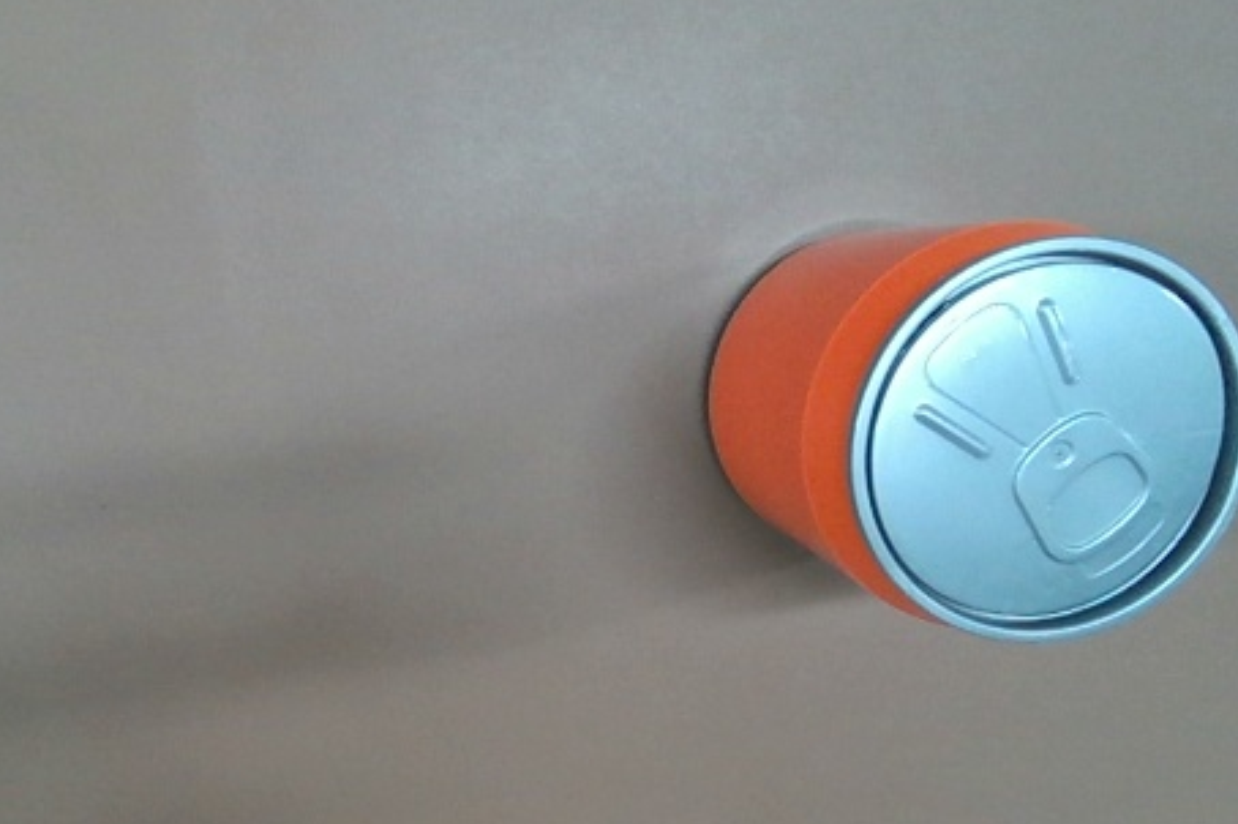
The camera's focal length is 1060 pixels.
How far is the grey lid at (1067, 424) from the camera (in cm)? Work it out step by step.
Physical span ≈ 16.4 cm
Opposite edges: (904, 588), (1203, 289)
Span in the image = √((1203 − 904)² + (588 − 289)²) = 423 px
Distance = focal length × physical span ÷ span in the image = 1060 × 16.4 ÷ 423 = 41.1 cm
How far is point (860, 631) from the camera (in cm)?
65.0
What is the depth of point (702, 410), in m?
0.616
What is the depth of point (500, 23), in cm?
56.5
